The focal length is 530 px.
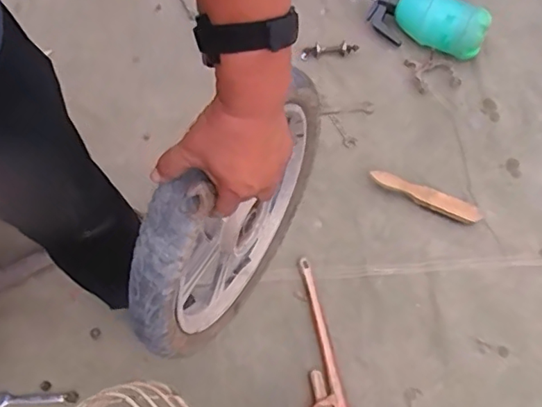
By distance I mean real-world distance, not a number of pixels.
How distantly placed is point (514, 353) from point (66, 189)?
2.865 feet

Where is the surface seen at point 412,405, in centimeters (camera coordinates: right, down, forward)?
(27.5, 39.2, 98.5)

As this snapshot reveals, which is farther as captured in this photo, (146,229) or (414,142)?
(414,142)

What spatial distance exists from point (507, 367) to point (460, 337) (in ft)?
0.347

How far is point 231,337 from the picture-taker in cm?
107.1

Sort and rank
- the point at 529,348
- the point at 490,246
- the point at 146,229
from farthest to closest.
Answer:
the point at 490,246 > the point at 529,348 > the point at 146,229

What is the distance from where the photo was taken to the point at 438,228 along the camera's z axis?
3.771 ft

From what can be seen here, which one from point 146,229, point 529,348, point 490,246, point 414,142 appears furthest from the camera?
point 414,142

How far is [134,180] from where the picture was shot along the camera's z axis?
1272mm

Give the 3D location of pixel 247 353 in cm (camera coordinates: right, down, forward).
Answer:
(-4.7, 30.5, 105.7)

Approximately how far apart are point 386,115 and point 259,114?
3.026ft

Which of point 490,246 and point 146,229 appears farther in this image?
point 490,246

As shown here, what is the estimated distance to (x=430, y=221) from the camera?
1.157 metres

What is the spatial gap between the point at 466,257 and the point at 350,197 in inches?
11.18

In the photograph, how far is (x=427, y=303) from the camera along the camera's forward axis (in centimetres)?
107.8

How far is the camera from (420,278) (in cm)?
110.7

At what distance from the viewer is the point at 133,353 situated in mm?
1045

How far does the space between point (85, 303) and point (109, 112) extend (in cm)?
49.3

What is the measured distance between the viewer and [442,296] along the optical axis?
1.082 m

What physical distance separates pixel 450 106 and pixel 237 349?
766mm

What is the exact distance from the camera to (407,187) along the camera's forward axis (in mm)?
1148

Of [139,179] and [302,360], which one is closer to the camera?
[302,360]

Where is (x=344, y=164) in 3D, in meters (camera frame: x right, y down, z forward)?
(0.169, -0.086, 1.206)
